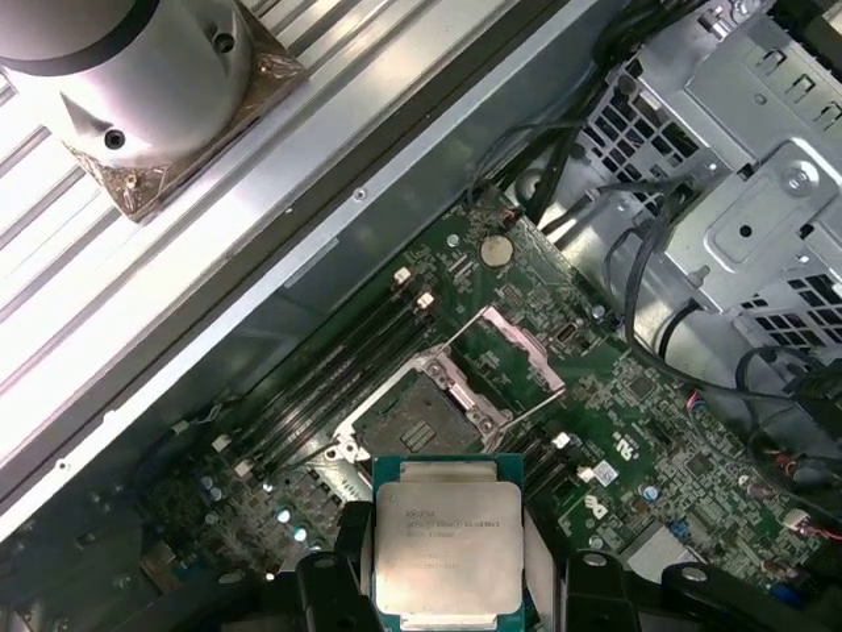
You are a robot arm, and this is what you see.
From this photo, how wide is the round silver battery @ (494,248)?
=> 0.8 in.
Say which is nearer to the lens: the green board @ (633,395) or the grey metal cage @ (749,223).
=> The grey metal cage.
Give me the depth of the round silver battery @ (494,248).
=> 12.7 in.
